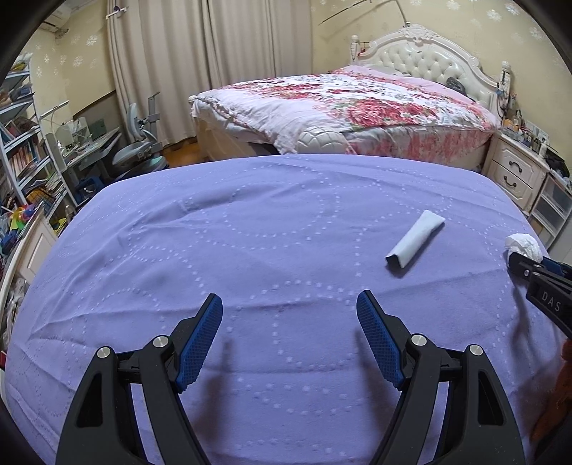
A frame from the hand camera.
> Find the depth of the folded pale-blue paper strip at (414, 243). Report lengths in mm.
Roughly 151mm from the viewpoint.
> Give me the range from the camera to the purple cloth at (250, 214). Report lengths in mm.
Somewhere near 208mm.
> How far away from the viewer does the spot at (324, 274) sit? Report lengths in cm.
Looks like 15.4cm.
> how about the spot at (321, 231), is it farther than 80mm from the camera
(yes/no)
yes
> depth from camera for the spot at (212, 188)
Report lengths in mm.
About 244mm.
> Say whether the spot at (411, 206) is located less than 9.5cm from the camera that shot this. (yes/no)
no
